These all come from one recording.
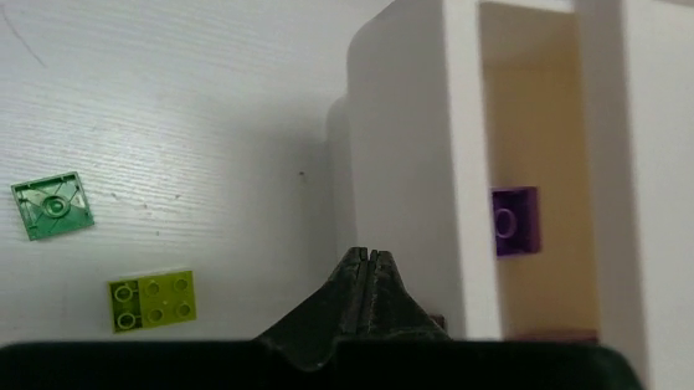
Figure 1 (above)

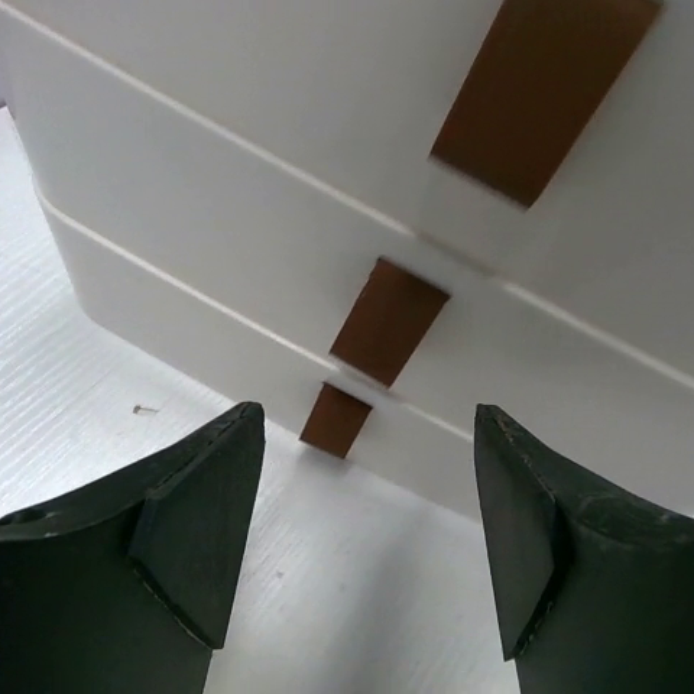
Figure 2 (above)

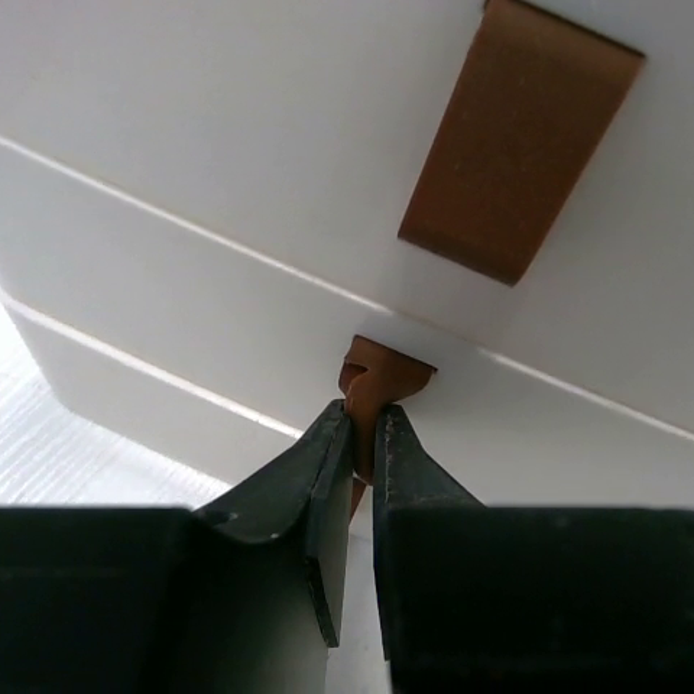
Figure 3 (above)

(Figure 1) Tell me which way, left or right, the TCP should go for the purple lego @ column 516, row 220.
Hmm, right.
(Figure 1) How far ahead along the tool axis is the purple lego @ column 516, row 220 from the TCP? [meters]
0.053 metres more.
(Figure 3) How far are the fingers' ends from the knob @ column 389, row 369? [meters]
The fingertips are 0.023 metres from the knob @ column 389, row 369.
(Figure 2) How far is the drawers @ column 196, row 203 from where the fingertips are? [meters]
The drawers @ column 196, row 203 is 0.073 metres away.
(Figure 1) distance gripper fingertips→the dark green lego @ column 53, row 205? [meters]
About 0.237 metres from the dark green lego @ column 53, row 205.
